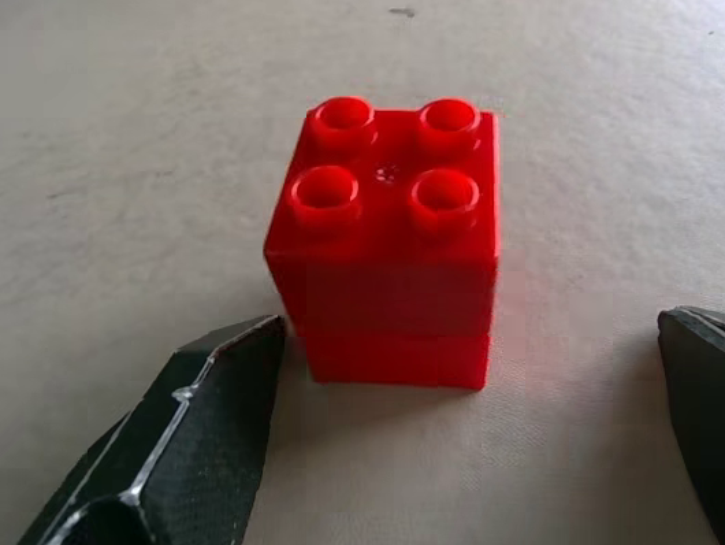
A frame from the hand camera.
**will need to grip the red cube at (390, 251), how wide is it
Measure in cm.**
I'd say 3.2cm.

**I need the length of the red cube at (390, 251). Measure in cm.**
4.6cm end to end.

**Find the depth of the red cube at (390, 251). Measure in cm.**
7.4cm or so.

